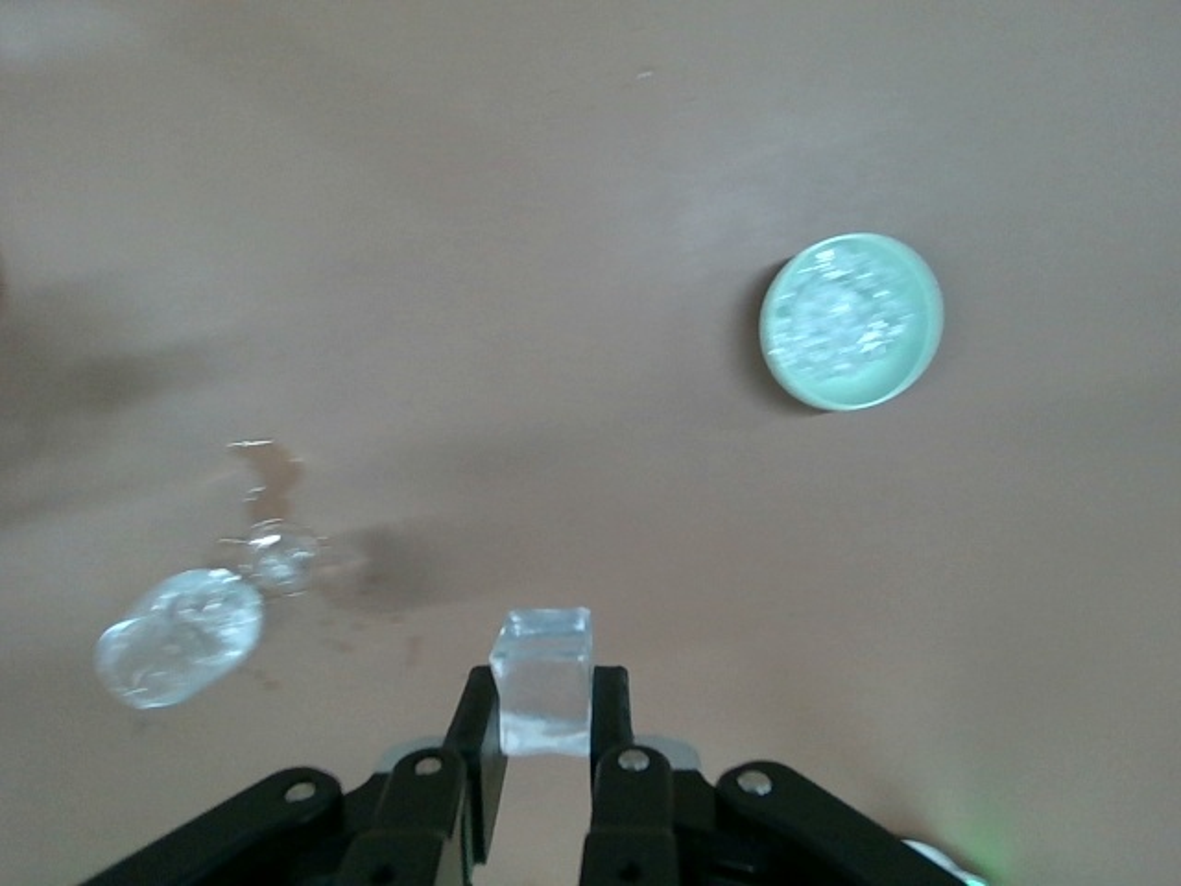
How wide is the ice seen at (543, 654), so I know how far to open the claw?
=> It measures about 20 millimetres.
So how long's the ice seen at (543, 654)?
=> 31 millimetres end to end.
